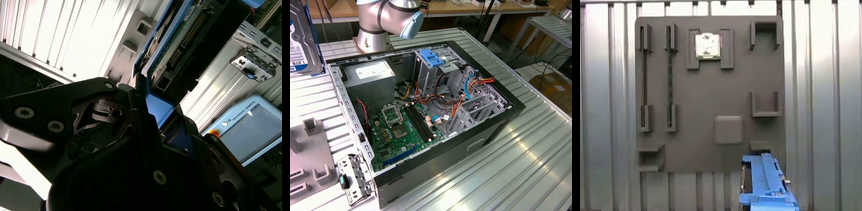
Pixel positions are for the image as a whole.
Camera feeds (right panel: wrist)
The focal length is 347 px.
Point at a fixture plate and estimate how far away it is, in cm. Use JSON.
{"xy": [703, 107], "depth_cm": 48.1}
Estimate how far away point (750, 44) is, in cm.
47.3
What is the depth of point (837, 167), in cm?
49.5
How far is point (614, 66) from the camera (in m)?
0.488
